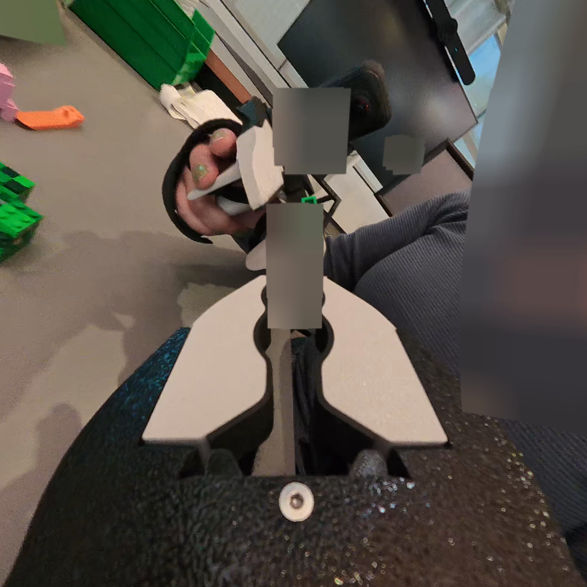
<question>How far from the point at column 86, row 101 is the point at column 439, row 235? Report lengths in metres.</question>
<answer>0.460 m</answer>
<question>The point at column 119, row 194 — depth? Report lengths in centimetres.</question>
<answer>30.3 cm</answer>
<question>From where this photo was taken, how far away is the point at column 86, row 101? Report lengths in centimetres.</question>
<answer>35.9 cm</answer>
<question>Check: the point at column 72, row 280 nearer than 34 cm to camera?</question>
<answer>yes</answer>
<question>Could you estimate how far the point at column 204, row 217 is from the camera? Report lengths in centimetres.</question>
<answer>23.0 cm</answer>
